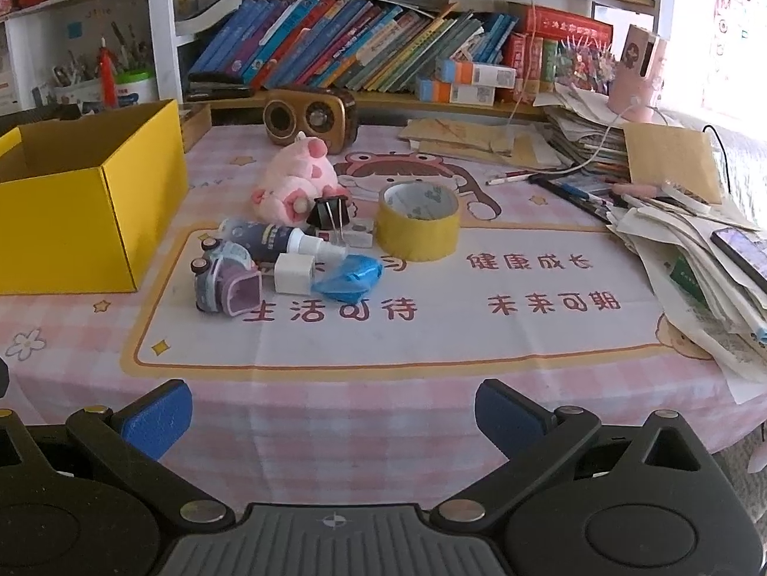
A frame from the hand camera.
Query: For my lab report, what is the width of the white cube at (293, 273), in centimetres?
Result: The white cube at (293, 273): about 3.2 cm.
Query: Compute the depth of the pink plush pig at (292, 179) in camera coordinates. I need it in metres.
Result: Somewhere near 0.392 m.
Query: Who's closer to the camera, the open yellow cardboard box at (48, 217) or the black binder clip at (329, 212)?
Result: The open yellow cardboard box, by the look of it.
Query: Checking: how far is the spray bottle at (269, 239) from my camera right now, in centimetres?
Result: Maybe 36.7 cm.
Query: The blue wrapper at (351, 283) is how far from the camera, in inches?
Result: About 13.0 in.
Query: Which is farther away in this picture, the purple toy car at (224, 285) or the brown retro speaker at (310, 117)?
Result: The brown retro speaker is more distant.
